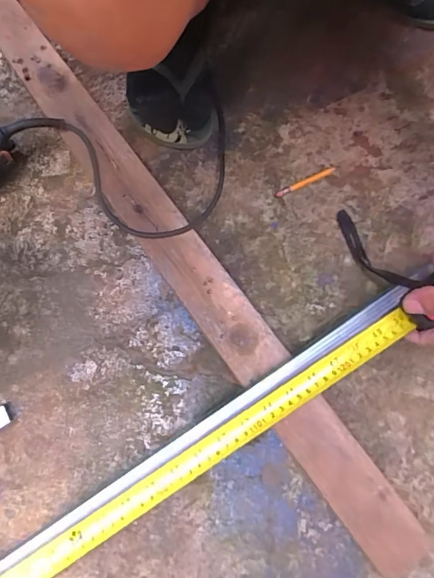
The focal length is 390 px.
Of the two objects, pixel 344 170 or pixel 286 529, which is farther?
pixel 344 170

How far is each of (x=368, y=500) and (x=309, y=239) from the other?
0.866 feet

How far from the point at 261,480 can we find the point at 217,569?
88 millimetres

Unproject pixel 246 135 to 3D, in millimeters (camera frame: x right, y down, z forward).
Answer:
(38, -206, 496)

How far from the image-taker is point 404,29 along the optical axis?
53.0 cm

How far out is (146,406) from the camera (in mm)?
439

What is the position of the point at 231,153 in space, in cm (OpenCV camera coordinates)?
(1.7, -17.9, 48.9)

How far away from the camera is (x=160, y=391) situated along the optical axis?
0.442 metres

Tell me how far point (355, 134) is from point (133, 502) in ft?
1.604

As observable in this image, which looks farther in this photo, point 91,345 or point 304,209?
point 304,209

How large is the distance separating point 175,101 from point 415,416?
1.435 feet

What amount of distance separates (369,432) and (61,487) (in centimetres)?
32.2

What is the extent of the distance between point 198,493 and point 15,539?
0.605 feet

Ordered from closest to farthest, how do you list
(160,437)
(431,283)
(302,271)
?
(431,283) → (160,437) → (302,271)

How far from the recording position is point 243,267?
47.3 centimetres

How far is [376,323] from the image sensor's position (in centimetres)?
41.5

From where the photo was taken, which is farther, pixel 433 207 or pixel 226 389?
pixel 433 207

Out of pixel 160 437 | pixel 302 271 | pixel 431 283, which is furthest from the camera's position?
pixel 302 271

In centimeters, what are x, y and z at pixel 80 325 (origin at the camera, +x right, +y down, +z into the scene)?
(-15.8, 3.7, 44.1)

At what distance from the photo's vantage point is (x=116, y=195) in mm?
448

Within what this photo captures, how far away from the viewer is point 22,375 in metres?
0.426

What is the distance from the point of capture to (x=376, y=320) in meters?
0.417

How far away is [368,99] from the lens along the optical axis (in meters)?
0.519
